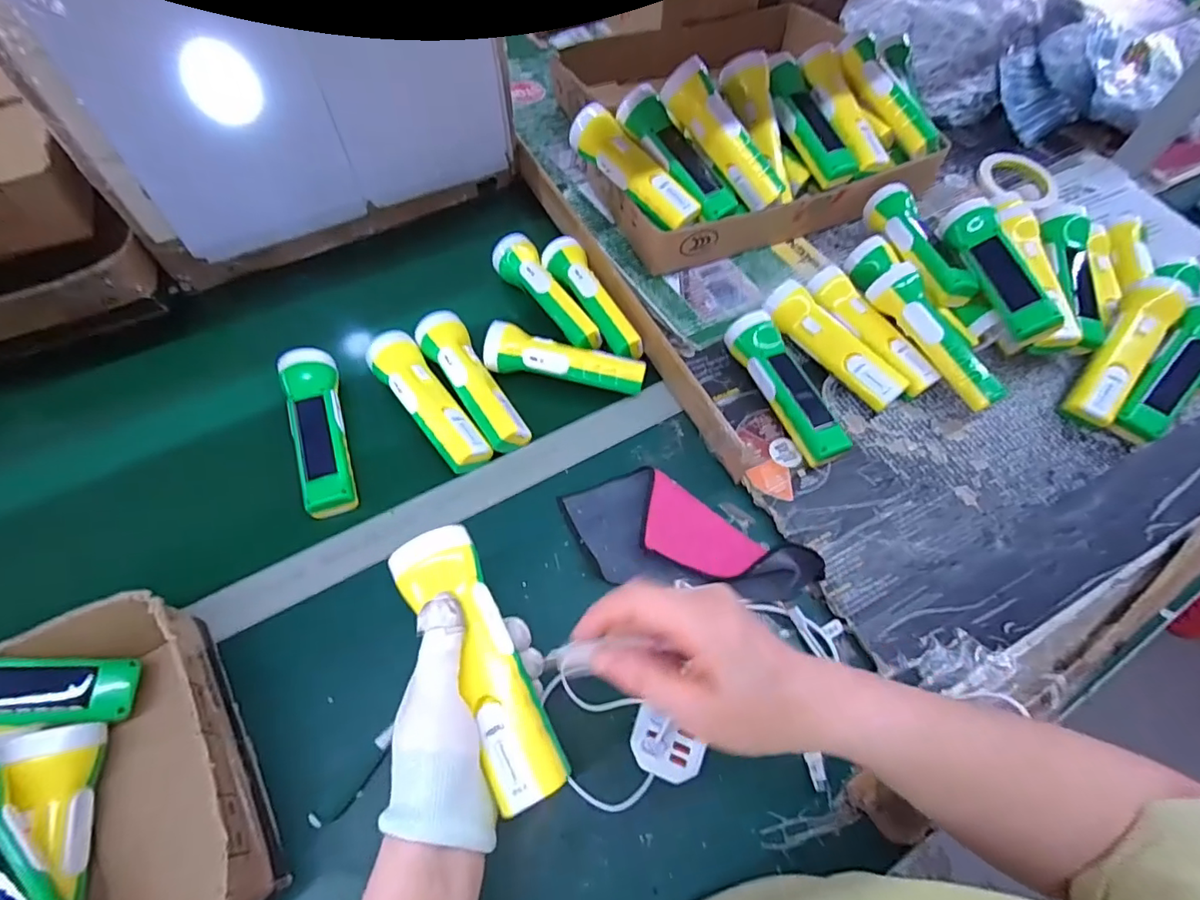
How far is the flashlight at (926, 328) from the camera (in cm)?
54.4
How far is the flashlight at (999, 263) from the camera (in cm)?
55.8
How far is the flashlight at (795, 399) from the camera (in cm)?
54.9
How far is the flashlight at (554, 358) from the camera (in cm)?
56.8
